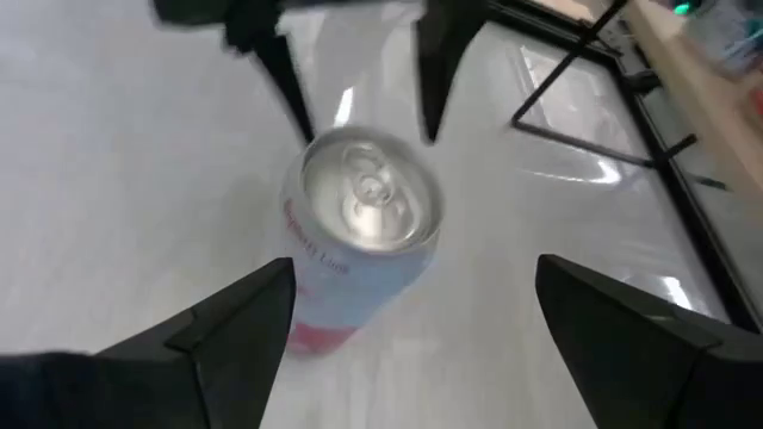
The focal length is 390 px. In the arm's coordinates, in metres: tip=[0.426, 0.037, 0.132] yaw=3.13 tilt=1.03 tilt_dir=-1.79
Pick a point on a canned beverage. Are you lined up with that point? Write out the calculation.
Canned beverage: pixel (342, 171)
Where the gripper would land if lowered straight down: (321, 382)
Gap right in the picture ≈ -0.023 m (measured in the arm's xy plane; from this camera angle, the point appears right of the landing spot)
Gap up in the picture ≈ 0.044 m
Picture right, in the arm's axes = (cos(yaw), sin(yaw)) = (cos(3.13), sin(3.13)) = (-1.000, 0.012)
Picture up, in the arm's axes = (-sin(yaw), cos(yaw)) = (-0.012, -1.000)
Move = gap right × picture right + gap up × picture up = -0.023 × (-1.000, 0.012) + 0.044 × (-0.012, -1.000) = (0.022, -0.044) m
Goal = tip + move = (0.426, 0.037) + (0.022, -0.044) = (0.448, -0.007) m
Length of the move = √(0.022² + (-0.044)²) = 0.049 m
Lined up (within 0.02 m)? 0.049 ≥ 0.02, so no
